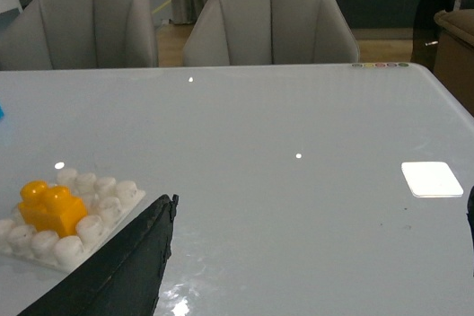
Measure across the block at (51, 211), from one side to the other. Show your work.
True size ≈ 5.0 cm
Opposite edges: (46, 230), (59, 184)
Size in the image = sqrt((59 - 46)^2 + (230 - 184)^2) = 48 px
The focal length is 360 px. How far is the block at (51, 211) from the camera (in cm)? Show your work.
Depth = focal length * true size / size in the image = 360 * 5.0 / 48 = 37.5 cm
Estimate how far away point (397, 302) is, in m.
0.347
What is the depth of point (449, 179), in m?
0.507
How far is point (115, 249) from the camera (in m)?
0.076
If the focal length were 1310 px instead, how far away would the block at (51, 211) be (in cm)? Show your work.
Depth = focal length * true size / size in the image = 1310 * 5.0 / 48 = 136.5 cm
